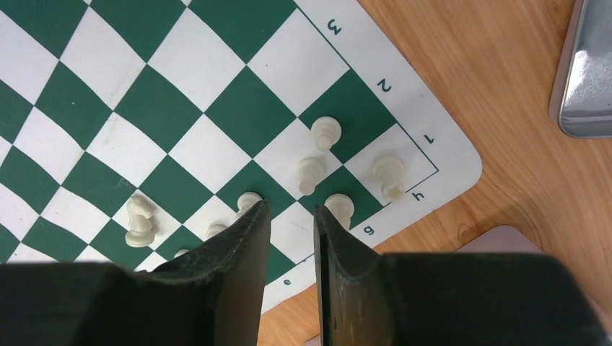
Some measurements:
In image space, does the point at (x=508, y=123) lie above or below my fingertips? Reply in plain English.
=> In the image, the point at (x=508, y=123) is above the fingertips.
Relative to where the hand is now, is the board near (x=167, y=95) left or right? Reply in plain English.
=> Easy: left.
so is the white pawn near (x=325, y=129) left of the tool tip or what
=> No
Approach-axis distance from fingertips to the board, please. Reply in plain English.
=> 5.7 cm more.
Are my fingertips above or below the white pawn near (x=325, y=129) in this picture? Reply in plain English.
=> The fingertips appear below the white pawn near (x=325, y=129) in the picture.
